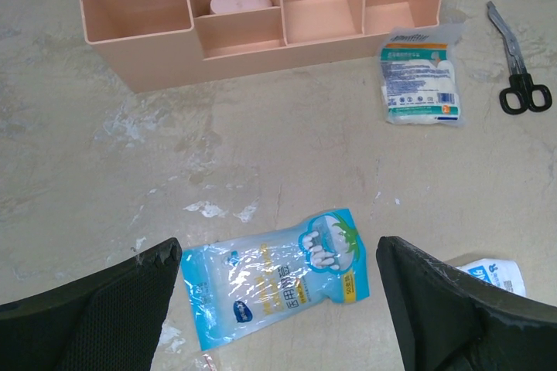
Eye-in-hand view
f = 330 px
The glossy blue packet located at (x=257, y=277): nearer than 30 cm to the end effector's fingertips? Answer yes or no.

yes

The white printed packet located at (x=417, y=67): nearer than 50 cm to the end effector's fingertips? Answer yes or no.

yes

